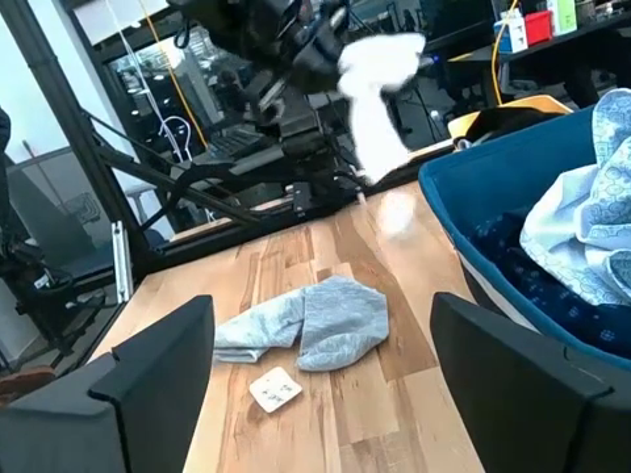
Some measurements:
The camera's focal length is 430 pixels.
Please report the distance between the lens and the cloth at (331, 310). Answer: 16.6 inches
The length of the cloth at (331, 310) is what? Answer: 6.6 inches
